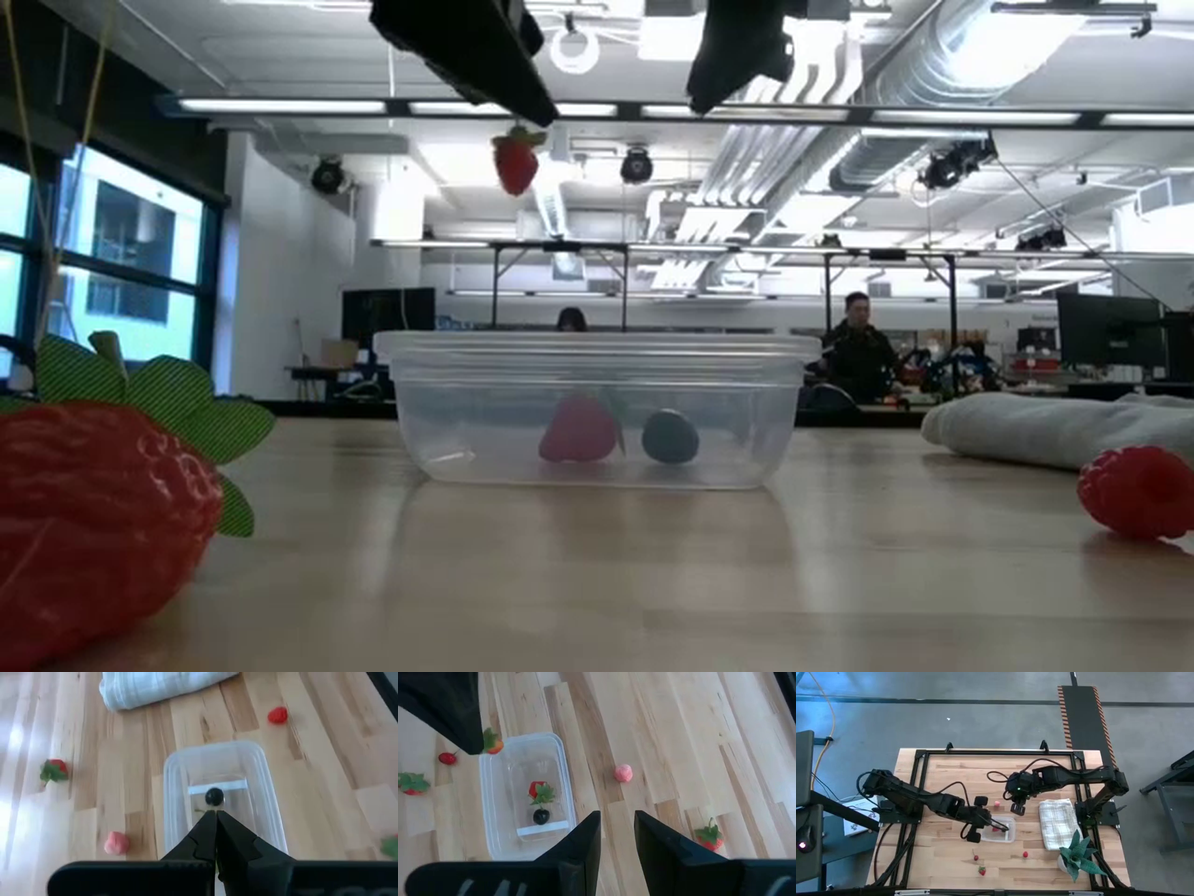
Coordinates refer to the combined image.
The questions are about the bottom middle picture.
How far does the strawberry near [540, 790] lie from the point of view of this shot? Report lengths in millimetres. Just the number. 300
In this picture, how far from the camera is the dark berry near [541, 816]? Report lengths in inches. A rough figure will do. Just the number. 12
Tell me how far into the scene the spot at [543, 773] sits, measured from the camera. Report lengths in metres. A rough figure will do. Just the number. 0.34
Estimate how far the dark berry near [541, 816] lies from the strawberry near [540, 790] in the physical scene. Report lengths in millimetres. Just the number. 41
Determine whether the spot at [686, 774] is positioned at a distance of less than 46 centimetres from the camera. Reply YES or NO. YES
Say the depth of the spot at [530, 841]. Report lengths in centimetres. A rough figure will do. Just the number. 32
